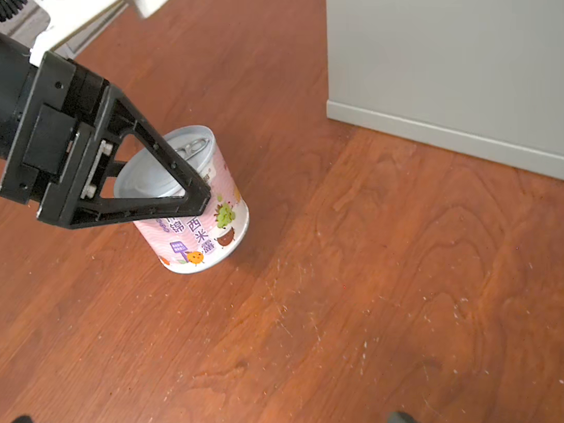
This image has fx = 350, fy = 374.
How far off is the point at (229,393) from whoever took this picture? Give it in cm. Number only.
Answer: 25.9
How far away does the point at (292,62) sit from the point where this was shot? Give it in cm. Number only.
Answer: 46.0
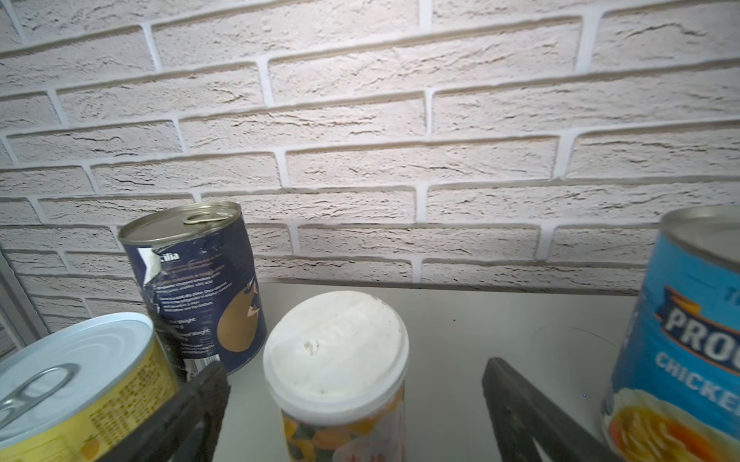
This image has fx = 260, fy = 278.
How far off is the point at (368,250) from whoever took this picture? Give it in cm. Number only.
Answer: 35.3
How far away does the point at (433,250) sit from the point where this was shot? Give it in cm. Number only.
Answer: 33.4
